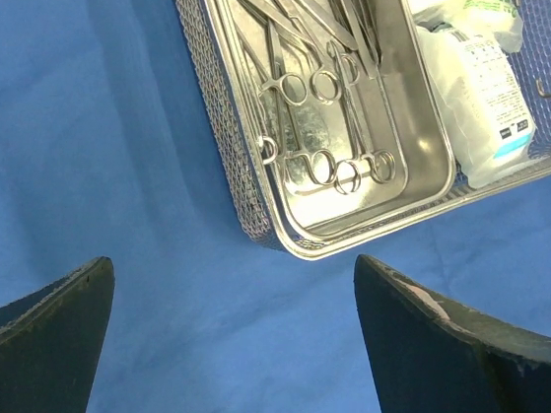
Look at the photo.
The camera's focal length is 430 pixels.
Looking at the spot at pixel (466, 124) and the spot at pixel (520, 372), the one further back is the spot at pixel (466, 124).
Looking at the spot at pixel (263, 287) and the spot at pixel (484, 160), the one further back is the spot at pixel (484, 160).
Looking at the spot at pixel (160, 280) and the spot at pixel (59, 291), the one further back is the spot at pixel (160, 280).
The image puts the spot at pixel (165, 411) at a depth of twenty-seven centimetres.
